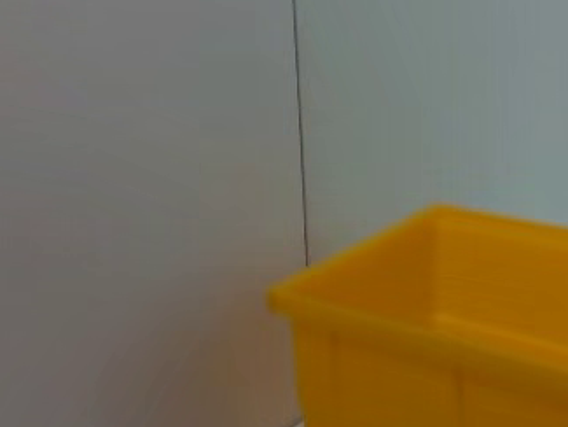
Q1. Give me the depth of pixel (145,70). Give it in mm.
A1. 465 mm

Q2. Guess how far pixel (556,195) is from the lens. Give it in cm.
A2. 81.1 cm

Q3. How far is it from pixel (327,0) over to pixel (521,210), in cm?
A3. 28.2 cm

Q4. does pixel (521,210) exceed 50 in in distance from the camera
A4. No

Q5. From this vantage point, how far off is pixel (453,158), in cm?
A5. 68.2 cm

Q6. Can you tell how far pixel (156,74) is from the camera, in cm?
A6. 47.1 cm

